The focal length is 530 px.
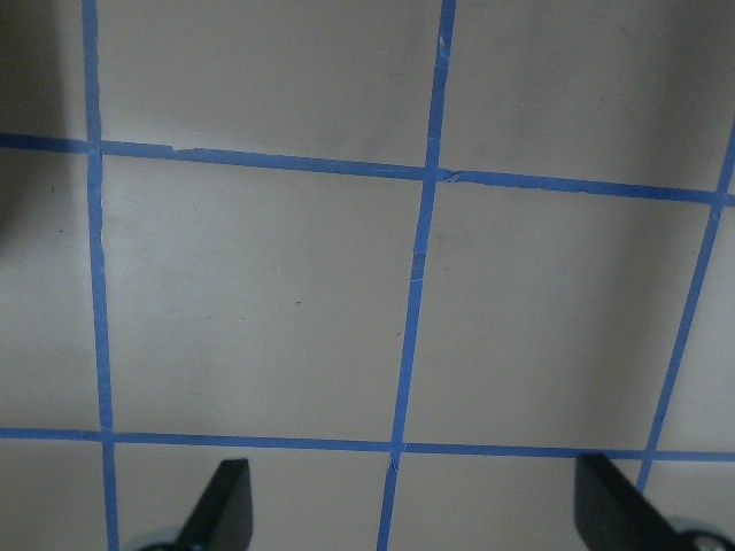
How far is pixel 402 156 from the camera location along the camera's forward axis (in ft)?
1.317

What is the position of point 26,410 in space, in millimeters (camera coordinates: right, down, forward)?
(-281, 111, 435)

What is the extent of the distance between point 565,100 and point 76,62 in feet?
1.149

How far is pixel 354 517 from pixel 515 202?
1.029ft

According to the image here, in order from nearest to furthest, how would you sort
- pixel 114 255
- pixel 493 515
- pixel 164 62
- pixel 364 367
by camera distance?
1. pixel 164 62
2. pixel 114 255
3. pixel 364 367
4. pixel 493 515

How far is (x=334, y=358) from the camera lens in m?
0.443

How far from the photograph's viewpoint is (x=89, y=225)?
0.398 meters

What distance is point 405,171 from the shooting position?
0.405m

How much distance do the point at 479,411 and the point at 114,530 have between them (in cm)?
34.1

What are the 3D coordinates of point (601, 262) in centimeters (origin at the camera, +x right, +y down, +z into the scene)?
(18.9, -1.1, 43.6)

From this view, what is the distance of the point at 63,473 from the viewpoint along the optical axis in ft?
1.490

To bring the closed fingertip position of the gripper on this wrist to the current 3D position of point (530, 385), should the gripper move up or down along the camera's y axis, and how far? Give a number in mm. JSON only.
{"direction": "down", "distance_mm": 37}

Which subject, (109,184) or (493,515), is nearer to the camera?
(109,184)

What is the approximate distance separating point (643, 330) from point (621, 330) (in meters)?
0.020

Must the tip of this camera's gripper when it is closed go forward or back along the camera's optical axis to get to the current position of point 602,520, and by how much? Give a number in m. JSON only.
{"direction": "back", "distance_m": 0.034}

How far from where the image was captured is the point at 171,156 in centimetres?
38.9

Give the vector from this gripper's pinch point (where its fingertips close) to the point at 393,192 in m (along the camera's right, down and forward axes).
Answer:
(0.006, -0.121, 0.248)

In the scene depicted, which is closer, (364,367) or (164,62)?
(164,62)

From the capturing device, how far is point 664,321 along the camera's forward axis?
45.6 cm

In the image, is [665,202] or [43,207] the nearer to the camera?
[43,207]

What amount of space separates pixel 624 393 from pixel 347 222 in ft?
0.948

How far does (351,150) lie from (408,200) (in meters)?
0.057

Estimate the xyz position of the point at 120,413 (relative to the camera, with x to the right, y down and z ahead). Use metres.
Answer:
(-0.207, 0.115, 0.442)

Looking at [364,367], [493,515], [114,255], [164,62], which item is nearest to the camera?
[164,62]

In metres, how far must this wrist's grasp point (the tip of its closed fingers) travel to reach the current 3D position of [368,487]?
0.346

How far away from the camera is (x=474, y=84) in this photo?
0.391 m

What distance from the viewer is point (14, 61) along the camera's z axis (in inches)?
14.29
